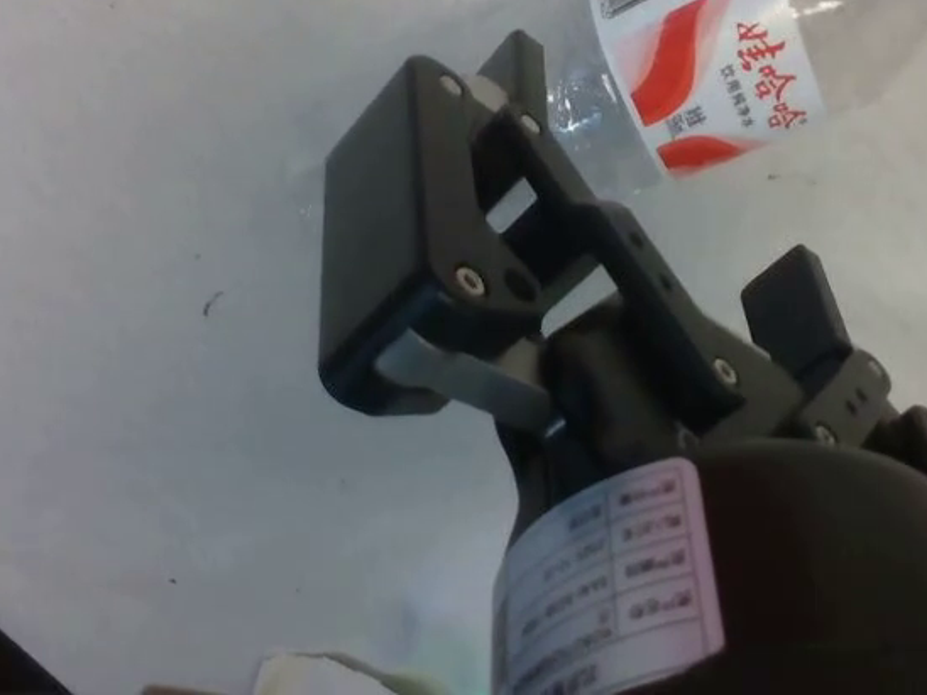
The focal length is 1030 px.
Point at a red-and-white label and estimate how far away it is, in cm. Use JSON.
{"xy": [692, 14], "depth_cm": 27.0}
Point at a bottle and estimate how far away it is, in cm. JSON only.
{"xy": [760, 22], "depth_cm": 26.7}
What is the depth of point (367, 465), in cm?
48.7
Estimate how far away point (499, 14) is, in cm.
33.0
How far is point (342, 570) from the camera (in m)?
0.547
